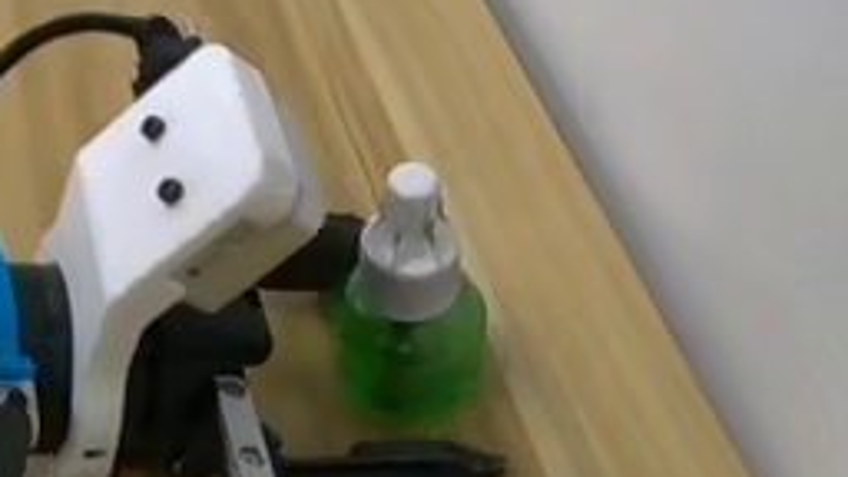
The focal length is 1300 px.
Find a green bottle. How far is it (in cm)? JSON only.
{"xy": [412, 316], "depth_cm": 38.2}
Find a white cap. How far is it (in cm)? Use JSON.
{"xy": [412, 246], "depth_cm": 37.1}
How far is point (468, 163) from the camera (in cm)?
47.2
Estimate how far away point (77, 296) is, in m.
0.31
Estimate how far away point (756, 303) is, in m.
0.42
